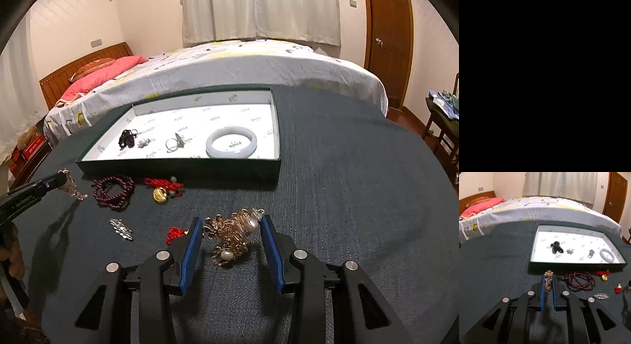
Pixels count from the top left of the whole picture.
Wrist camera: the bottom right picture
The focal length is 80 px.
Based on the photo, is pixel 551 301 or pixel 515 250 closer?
pixel 551 301

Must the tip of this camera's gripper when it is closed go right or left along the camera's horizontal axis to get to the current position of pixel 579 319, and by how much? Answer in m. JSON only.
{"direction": "right", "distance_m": 0.017}

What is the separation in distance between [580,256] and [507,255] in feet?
0.740

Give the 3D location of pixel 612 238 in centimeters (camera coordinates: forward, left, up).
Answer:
(37.5, -42.2, 12.1)

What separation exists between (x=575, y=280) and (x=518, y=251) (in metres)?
0.182

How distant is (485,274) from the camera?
179 mm

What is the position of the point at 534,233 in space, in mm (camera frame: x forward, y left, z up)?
(324, 44, 99)

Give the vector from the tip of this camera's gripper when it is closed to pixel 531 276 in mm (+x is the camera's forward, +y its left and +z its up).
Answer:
(56, 39, -9)

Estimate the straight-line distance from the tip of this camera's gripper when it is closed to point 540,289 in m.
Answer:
0.048

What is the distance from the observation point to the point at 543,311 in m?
0.131

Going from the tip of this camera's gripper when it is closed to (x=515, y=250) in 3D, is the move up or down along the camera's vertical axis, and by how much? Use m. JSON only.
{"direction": "up", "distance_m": 0.059}

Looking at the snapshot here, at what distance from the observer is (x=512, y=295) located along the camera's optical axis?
15.0cm

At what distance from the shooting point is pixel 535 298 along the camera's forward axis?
0.072 metres

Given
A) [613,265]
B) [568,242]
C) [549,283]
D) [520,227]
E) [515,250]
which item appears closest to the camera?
[549,283]

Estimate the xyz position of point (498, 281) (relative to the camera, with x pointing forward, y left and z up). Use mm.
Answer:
(170, 112, -57)

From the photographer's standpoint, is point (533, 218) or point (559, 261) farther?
point (533, 218)

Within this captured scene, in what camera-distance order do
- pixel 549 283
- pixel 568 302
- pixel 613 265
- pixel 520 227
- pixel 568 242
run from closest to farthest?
pixel 568 302
pixel 549 283
pixel 613 265
pixel 568 242
pixel 520 227

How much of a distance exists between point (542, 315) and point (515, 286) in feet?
0.280

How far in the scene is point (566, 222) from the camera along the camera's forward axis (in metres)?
0.488

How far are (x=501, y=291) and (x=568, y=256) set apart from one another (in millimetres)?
201

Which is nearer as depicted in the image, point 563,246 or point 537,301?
point 537,301

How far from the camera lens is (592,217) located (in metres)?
0.466

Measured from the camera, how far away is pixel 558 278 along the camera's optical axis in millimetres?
181

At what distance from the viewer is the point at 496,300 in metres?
0.137

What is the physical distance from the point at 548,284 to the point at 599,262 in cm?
20.0

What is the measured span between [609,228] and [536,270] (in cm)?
68.0

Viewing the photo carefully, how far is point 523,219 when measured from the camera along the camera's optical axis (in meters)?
0.506
